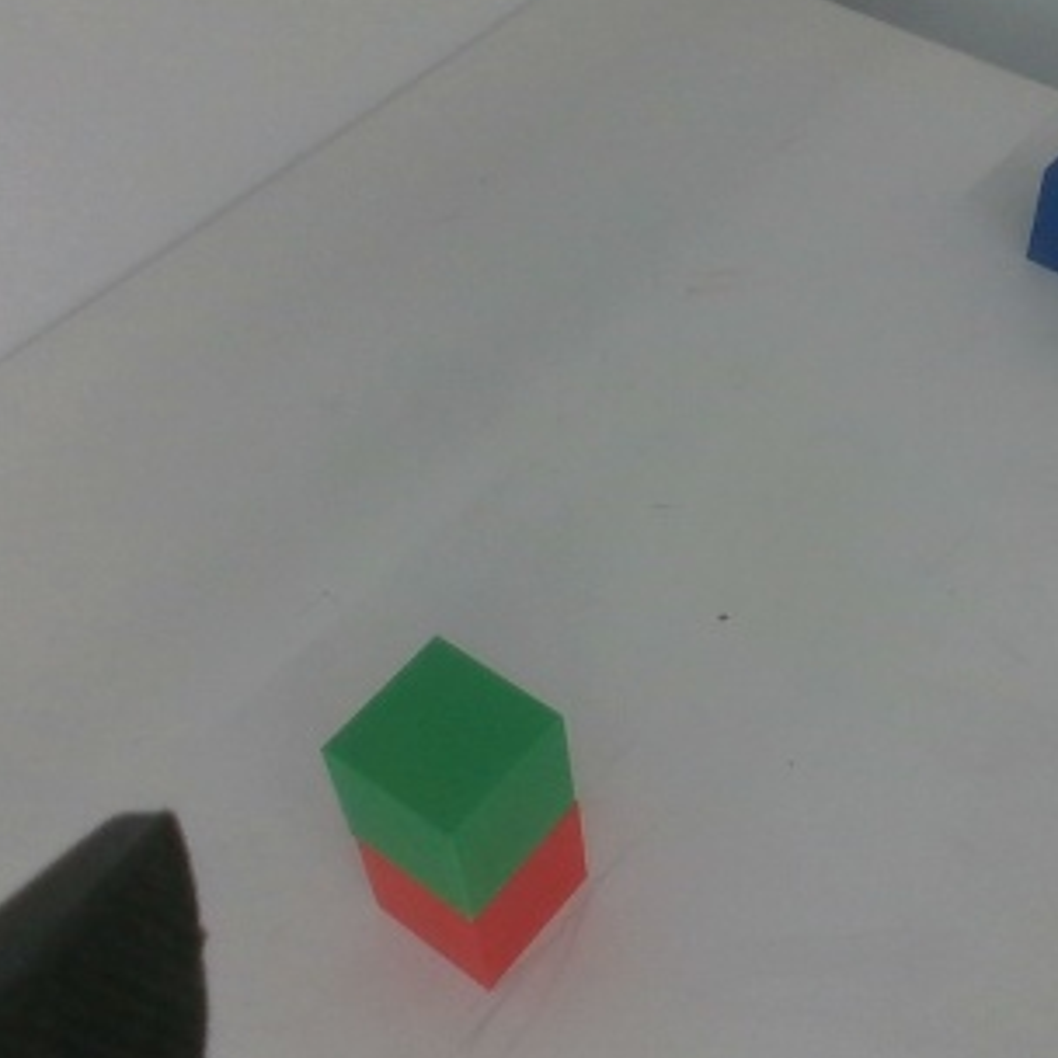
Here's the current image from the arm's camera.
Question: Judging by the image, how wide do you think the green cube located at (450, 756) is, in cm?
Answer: Approximately 6.7 cm.

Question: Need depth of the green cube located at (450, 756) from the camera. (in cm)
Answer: Estimated at 43.5 cm.

